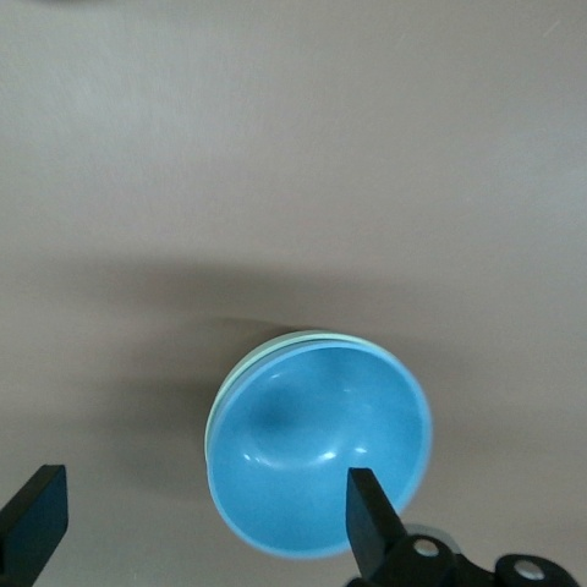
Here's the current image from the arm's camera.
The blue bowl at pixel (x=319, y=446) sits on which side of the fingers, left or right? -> Right
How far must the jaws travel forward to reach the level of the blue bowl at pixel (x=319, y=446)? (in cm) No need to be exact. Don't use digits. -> Seventeen centimetres
